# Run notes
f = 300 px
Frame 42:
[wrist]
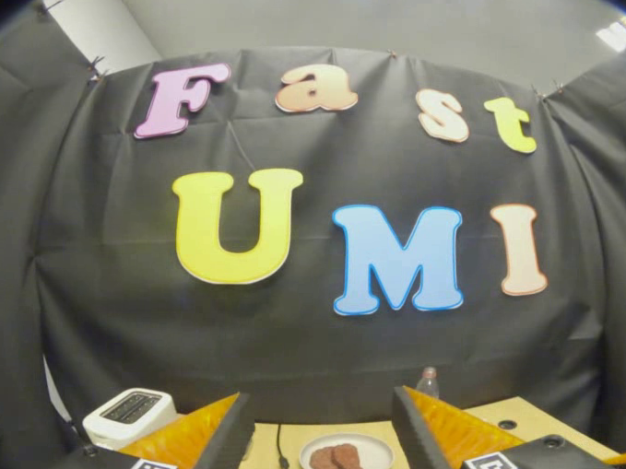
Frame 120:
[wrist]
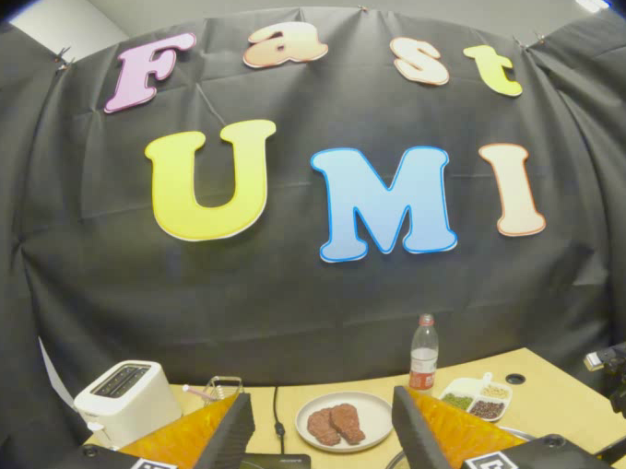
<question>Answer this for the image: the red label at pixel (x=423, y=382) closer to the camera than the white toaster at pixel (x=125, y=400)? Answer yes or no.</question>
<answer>no</answer>
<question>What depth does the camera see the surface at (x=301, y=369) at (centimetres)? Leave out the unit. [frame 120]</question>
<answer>69.4</answer>
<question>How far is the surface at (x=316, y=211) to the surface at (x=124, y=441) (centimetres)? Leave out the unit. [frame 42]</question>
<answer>74.5</answer>
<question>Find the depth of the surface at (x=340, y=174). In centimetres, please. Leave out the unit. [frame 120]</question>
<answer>70.1</answer>
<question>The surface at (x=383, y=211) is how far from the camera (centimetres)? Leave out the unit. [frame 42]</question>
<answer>77.3</answer>
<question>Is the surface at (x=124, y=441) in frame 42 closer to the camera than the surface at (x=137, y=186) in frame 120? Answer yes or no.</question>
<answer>yes</answer>
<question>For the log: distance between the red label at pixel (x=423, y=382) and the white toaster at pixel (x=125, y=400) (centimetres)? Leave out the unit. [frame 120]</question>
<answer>62.6</answer>
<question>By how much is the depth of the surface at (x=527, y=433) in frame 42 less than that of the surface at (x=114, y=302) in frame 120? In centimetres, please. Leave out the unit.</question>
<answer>27.2</answer>
